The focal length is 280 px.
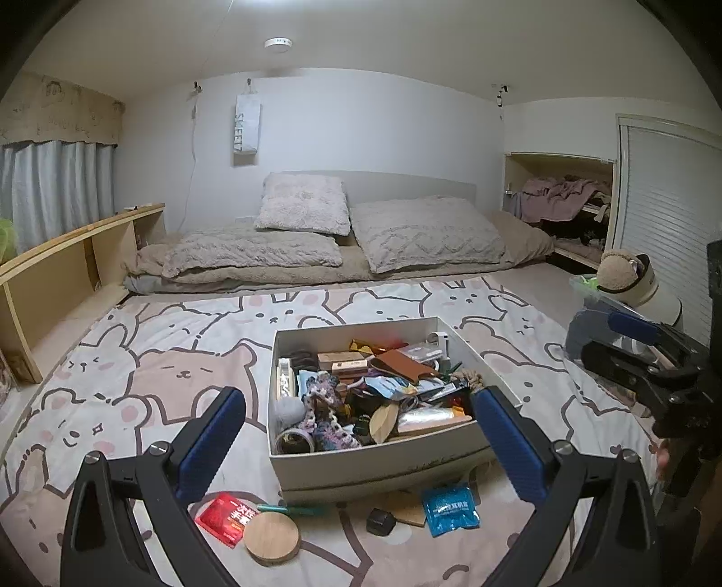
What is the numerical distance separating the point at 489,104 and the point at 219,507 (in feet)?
6.667

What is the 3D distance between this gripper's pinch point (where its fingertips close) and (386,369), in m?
0.285

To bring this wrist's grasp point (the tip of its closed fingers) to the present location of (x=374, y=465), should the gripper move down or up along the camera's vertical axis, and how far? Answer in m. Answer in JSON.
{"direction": "down", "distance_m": 0.133}

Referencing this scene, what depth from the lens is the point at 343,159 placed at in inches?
47.94

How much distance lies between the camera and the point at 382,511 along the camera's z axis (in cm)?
25.8

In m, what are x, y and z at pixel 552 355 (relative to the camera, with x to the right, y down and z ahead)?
(0.481, 0.114, 0.557)

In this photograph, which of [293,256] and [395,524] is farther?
[293,256]

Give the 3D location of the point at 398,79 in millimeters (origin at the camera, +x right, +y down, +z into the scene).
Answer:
(210, -1197, 1061)

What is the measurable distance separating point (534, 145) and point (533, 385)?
1.408 meters

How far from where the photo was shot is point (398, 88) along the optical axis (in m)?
1.087

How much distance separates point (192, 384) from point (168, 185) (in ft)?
3.691

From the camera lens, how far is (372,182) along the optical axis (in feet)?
4.276

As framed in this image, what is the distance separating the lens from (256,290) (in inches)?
35.37

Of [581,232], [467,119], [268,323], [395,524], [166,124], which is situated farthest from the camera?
[467,119]

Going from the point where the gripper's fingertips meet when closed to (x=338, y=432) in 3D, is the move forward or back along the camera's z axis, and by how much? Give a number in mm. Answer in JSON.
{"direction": "forward", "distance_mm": 161}

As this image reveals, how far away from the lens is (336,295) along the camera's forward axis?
0.855m

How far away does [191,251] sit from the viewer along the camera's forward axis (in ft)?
2.727

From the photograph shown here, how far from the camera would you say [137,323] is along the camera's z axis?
62.1 cm

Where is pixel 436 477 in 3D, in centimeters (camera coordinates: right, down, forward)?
(10.3, 22.1, 30.6)

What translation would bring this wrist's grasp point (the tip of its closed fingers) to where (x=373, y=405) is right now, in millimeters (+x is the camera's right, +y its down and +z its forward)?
(21, 91, 216)

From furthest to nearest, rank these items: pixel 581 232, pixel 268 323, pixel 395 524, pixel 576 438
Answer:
pixel 581 232
pixel 268 323
pixel 576 438
pixel 395 524

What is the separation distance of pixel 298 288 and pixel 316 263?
12.1 cm

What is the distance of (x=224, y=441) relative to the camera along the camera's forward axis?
0.089 m

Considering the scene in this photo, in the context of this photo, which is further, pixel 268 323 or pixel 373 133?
pixel 373 133

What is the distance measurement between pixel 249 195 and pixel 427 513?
4.467ft

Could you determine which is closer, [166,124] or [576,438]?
[576,438]

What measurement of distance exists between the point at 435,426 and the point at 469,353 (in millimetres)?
163
